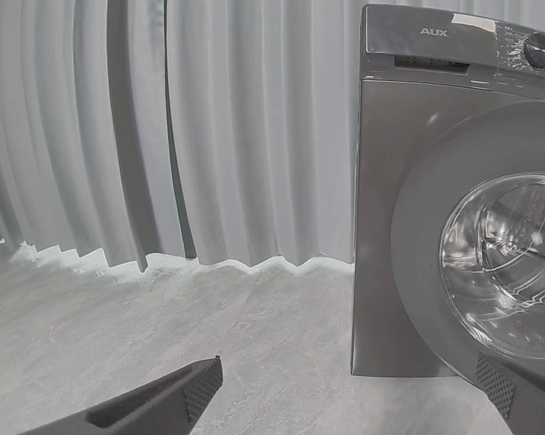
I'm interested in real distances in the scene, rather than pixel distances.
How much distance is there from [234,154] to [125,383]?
33.73 inches

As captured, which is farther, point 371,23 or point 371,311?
point 371,311

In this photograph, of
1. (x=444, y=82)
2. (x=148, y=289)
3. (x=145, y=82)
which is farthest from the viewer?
(x=148, y=289)

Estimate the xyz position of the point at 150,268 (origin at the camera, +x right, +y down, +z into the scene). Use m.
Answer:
(-0.615, 0.248, 1.347)

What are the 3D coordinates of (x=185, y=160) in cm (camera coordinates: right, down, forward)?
(-35.8, -22.7, 111.2)

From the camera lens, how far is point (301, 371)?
71.2cm

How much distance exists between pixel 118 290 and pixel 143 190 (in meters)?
0.457

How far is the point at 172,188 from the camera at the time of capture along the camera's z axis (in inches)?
47.00

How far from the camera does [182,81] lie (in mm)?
994

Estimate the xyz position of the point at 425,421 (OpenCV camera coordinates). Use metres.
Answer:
(0.339, 0.502, 0.489)

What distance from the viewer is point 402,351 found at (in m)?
0.567

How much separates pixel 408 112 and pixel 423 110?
26 mm

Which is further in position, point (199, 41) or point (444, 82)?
point (199, 41)

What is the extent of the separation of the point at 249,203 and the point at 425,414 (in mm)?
949

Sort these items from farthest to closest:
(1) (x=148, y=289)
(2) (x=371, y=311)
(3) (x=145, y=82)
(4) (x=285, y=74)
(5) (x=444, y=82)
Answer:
(1) (x=148, y=289) → (3) (x=145, y=82) → (4) (x=285, y=74) → (2) (x=371, y=311) → (5) (x=444, y=82)

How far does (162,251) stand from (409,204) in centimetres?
122.9

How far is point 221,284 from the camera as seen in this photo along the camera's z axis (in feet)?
3.848

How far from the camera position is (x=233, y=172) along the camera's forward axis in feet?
3.591

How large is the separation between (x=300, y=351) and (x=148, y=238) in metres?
0.879

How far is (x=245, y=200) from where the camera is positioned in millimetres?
1129

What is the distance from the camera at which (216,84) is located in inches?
38.80

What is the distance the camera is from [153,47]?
3.140ft

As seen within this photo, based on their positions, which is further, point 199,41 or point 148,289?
point 148,289
